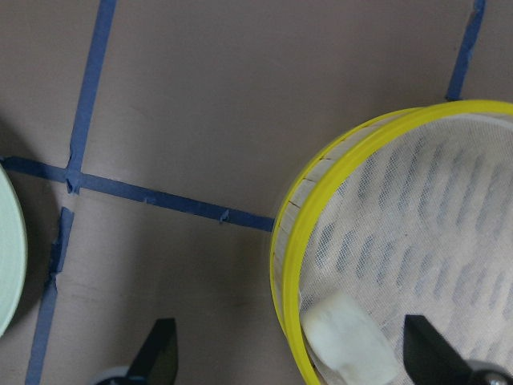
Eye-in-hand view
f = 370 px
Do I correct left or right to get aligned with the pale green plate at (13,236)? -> Left.
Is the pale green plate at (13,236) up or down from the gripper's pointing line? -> Up.
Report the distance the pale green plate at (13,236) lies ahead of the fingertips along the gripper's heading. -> 2.9 inches.
